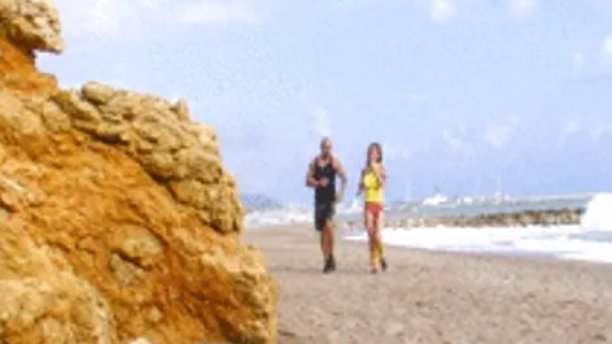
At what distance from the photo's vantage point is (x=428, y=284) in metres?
14.1

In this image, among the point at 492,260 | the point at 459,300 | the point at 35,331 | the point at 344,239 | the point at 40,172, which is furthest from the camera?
the point at 344,239

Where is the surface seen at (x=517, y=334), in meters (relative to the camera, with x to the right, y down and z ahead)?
(2.32, 1.77, 10.33)

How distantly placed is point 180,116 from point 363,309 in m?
3.79

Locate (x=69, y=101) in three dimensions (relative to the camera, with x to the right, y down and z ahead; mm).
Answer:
(-2140, -632, 8707)

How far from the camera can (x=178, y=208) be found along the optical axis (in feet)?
29.7

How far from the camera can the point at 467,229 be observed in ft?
153

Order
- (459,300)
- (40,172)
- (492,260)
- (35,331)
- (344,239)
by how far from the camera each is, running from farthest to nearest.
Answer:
(344,239) → (492,260) → (459,300) → (40,172) → (35,331)

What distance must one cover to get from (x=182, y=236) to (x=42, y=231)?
128cm

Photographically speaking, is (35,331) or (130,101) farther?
(130,101)

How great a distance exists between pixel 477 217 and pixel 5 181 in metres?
54.0

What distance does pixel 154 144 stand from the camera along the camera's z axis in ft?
29.3

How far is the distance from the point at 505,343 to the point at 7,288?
518cm

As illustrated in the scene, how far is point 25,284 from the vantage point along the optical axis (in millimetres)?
7222

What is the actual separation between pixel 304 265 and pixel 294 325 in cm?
714

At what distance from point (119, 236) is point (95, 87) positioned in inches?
54.6

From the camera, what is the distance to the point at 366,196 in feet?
52.0

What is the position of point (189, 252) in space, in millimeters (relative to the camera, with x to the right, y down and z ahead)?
(-1087, 754, 8949)

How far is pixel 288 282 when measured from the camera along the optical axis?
47.2 feet

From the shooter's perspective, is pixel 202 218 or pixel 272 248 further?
pixel 272 248

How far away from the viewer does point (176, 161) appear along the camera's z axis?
9.00 metres

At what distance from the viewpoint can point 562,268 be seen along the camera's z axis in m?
18.6

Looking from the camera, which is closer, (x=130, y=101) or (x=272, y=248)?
(x=130, y=101)
